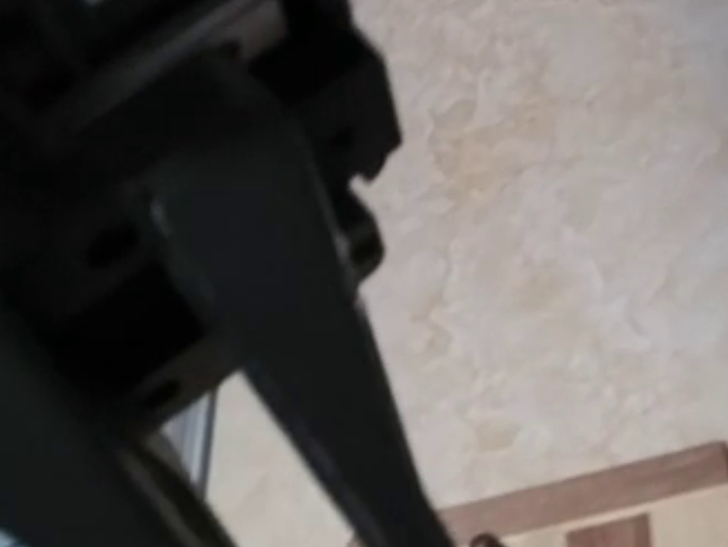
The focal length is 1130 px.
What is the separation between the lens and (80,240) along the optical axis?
13.5cm

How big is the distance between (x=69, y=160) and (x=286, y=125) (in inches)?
1.04

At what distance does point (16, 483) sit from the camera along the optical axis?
0.125m

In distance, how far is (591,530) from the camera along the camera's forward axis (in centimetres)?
35.3

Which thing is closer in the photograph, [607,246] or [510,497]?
[510,497]

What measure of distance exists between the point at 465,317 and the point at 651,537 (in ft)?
0.532

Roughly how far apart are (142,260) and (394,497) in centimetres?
4.6

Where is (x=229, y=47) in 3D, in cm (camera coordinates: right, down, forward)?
(-1.8, -2.9, 14.6)

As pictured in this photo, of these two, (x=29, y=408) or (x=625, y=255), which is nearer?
(x=29, y=408)

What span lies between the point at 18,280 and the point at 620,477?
0.266m

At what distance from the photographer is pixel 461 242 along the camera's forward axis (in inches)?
20.21

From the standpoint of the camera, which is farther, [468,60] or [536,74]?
[468,60]

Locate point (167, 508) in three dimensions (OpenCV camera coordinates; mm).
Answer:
(-24, 28, 132)

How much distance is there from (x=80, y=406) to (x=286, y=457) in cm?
36.3

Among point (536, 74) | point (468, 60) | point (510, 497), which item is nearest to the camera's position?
point (510, 497)

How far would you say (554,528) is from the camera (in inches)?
14.23

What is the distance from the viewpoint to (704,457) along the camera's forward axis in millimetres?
347

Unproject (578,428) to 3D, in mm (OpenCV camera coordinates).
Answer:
(80, 58, 414)

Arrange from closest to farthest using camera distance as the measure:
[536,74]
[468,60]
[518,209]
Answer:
[518,209]
[536,74]
[468,60]

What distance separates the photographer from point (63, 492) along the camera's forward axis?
0.411 ft

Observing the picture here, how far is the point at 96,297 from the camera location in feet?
0.479

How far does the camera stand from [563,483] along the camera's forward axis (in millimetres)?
371

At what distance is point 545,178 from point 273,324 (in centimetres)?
39.5
